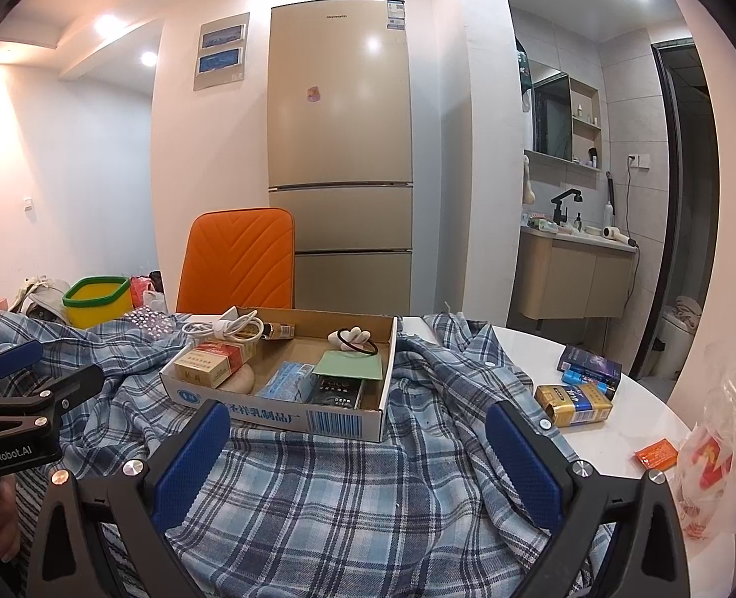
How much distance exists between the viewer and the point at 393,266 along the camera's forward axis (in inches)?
45.00

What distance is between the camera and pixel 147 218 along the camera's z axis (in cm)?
263.6

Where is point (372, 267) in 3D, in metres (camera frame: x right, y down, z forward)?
(0.016, -0.116, 1.140)

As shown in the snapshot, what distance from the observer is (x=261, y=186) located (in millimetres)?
1495

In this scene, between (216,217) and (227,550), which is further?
(216,217)

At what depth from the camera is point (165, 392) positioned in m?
0.301

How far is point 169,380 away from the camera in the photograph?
268mm

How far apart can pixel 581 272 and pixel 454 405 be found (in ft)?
4.446

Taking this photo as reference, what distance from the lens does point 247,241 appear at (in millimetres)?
693

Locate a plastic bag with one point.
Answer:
[719,461]

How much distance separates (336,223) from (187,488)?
3.501ft

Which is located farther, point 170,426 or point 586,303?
point 586,303

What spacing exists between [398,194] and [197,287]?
2.405 ft

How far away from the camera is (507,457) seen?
85 mm

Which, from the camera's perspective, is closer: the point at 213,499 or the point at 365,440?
the point at 213,499

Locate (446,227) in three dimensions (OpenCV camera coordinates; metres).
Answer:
(0.398, -0.363, 1.501)

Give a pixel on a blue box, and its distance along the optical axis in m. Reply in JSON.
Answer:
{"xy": [591, 368], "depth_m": 0.322}

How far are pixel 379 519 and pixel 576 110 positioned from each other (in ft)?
7.000

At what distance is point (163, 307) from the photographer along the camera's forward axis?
82.91 inches
